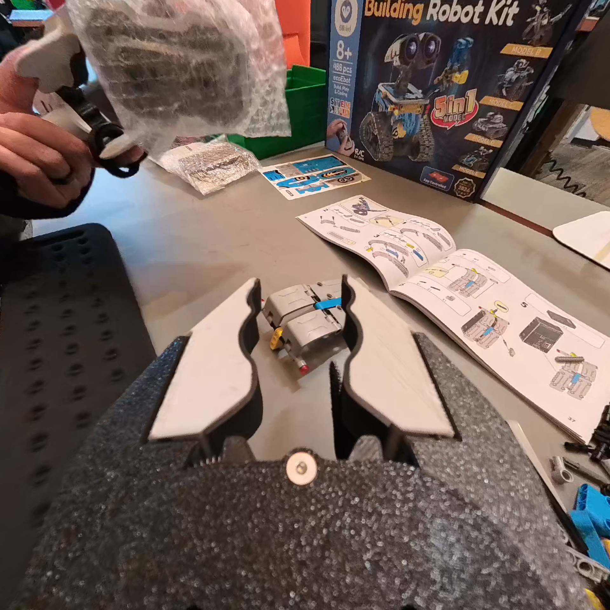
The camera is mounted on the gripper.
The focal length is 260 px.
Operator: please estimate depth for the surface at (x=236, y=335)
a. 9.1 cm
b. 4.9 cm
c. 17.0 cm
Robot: a
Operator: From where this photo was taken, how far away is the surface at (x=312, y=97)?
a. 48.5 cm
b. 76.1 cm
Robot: a
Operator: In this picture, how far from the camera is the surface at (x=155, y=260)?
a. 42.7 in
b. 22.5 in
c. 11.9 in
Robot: c
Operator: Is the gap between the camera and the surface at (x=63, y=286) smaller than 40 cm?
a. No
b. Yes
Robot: b
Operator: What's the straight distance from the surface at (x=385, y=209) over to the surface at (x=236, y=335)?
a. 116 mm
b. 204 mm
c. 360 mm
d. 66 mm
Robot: c
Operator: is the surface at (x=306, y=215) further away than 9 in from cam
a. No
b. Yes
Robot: b
